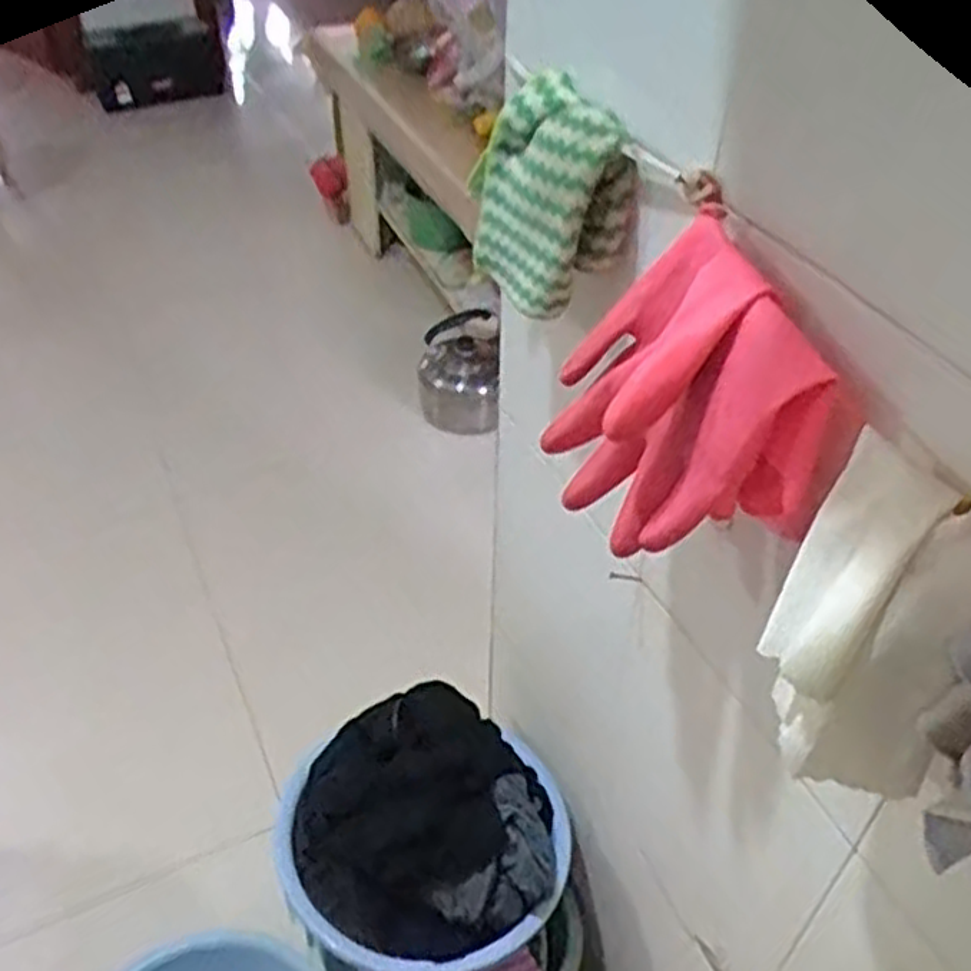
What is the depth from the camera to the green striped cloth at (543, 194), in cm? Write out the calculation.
Opposite edges: (546, 69), (546, 319)
Real size across the line of sight ≈ 17.0 cm
Apparent size = 319 − 69 = 250 px
Focal length ≈ 940 px
Depth = focal length × real size / apparent size = 940 × 17.0 / 250 = 63.9 cm
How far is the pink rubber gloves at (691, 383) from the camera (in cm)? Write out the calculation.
Opposite edges: (770, 284), (563, 507)
Real size across the line of sight ≈ 17.1 cm
Apparent size = √((770 − 563)² + (507 − 284)²) = 304 px
Depth = focal length × real size / apparent size = 940 × 17.1 / 304 = 52.9 cm
